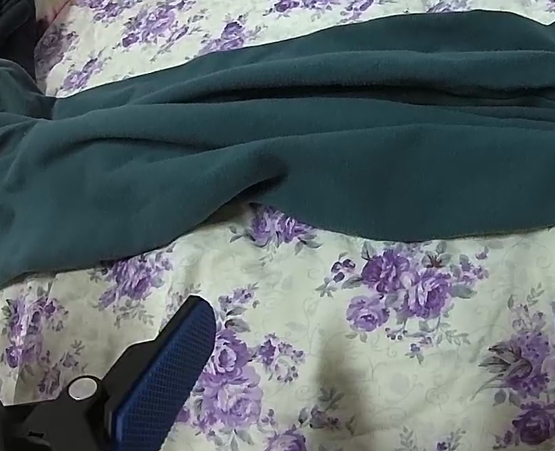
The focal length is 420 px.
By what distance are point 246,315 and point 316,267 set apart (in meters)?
0.039

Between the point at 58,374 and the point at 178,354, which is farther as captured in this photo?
the point at 58,374

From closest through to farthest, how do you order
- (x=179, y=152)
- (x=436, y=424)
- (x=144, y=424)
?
(x=144, y=424) < (x=436, y=424) < (x=179, y=152)

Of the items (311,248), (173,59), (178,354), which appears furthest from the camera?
(173,59)

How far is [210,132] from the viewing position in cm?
21.7

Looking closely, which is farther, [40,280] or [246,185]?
[40,280]

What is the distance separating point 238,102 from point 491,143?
13.0cm

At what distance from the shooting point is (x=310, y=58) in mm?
208

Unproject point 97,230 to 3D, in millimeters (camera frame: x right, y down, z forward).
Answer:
(-109, 5, 239)

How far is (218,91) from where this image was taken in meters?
0.225

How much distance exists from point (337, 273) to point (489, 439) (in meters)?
0.097

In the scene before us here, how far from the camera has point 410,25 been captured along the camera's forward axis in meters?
0.215

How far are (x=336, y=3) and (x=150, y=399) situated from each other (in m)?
0.287

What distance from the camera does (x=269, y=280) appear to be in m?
0.196

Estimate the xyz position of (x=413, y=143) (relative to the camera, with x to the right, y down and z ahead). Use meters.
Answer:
(0.059, -0.036, 0.175)

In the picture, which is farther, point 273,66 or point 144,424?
point 273,66

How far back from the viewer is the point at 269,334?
184mm

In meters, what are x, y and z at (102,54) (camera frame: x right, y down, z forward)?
(-0.178, -0.153, 0.362)

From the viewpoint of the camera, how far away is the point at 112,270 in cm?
24.0

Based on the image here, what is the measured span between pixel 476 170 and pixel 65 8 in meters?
0.502

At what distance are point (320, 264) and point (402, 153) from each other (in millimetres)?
62

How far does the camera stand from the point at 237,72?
0.716 feet

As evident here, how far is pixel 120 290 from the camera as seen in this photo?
23.0cm
